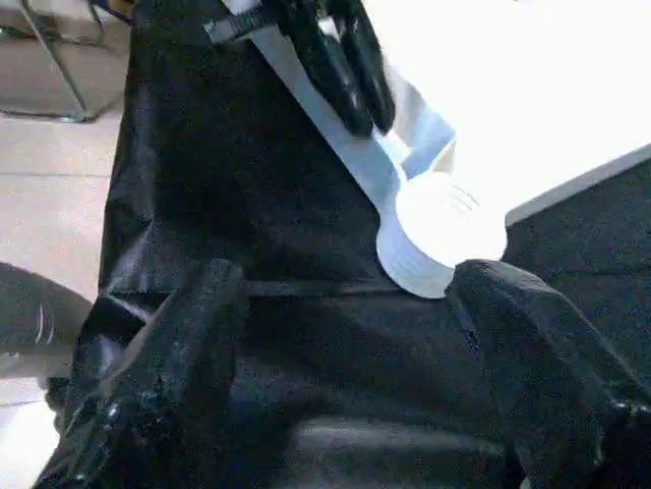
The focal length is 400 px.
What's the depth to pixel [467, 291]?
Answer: 9.2 cm
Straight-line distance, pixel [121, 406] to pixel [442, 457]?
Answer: 13.0 cm
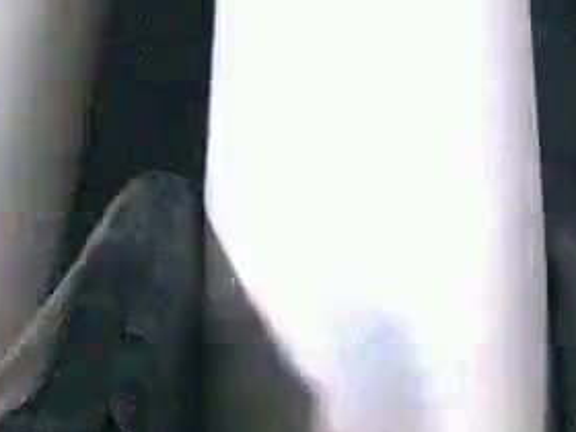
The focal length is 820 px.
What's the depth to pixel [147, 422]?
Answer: 7.1 cm
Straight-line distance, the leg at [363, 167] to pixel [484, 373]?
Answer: 2.4 cm
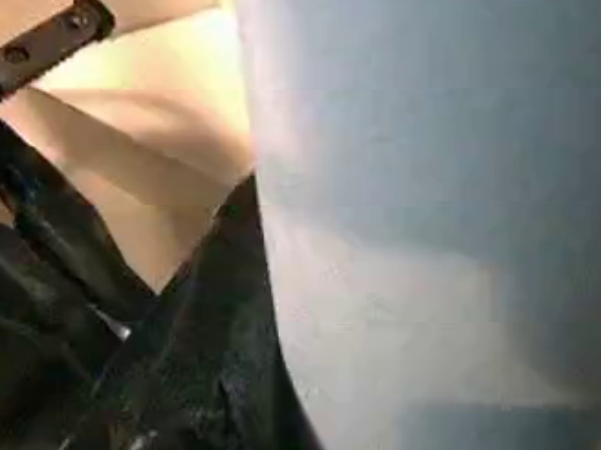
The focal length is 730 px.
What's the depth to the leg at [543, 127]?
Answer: 4.5 cm
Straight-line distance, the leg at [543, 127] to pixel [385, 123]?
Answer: 1.0 cm
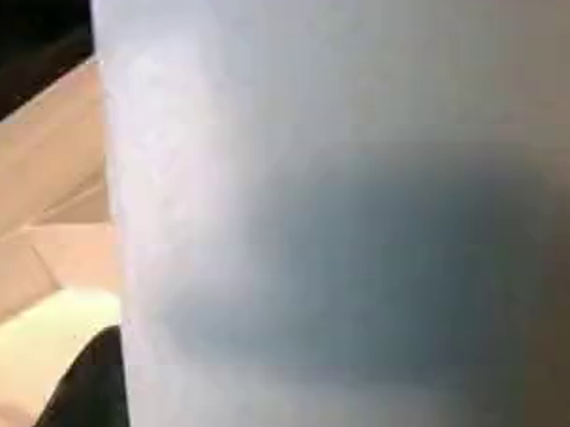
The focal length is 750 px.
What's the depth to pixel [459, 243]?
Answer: 4.7 cm
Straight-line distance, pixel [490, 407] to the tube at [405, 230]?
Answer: 1.6 cm
